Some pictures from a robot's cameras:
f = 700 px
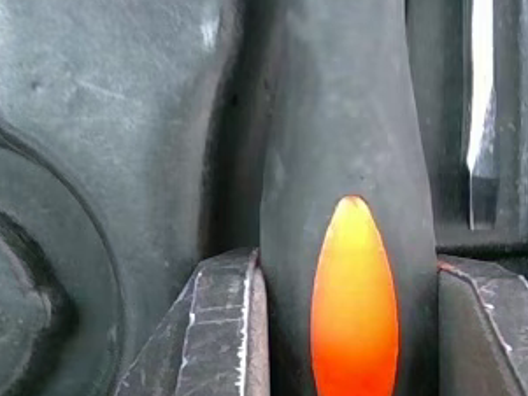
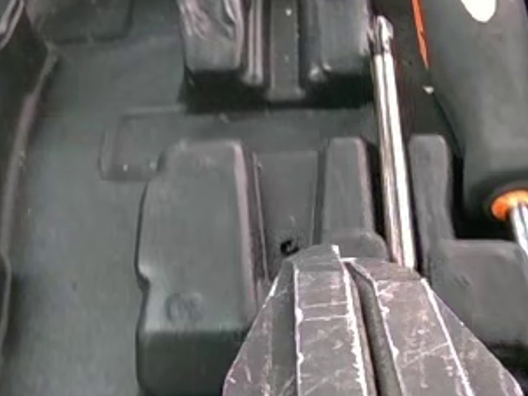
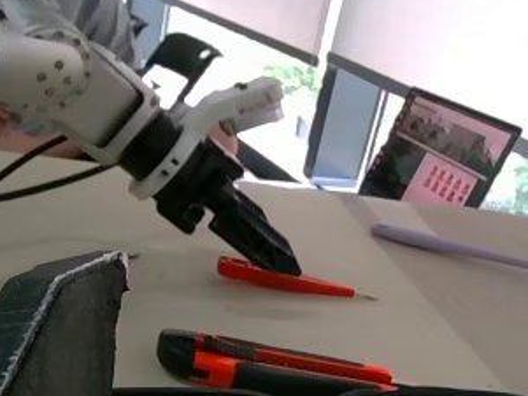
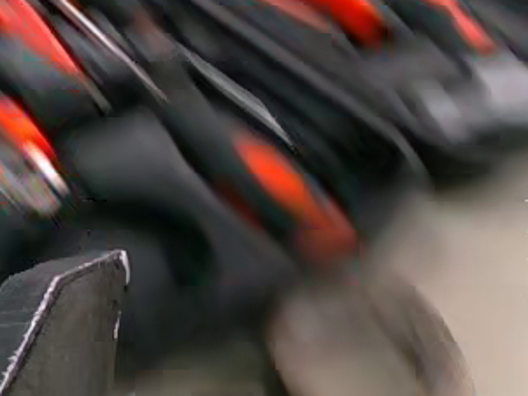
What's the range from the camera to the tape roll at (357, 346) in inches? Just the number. 7.9
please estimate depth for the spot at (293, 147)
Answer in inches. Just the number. 9.7
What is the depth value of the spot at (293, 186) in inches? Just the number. 8.9
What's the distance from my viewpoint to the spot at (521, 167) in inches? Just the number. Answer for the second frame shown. 5.1
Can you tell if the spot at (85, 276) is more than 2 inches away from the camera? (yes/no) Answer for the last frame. yes
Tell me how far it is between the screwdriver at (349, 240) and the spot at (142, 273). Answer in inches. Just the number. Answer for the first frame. 1.2
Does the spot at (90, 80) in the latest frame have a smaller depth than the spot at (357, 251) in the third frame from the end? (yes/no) no
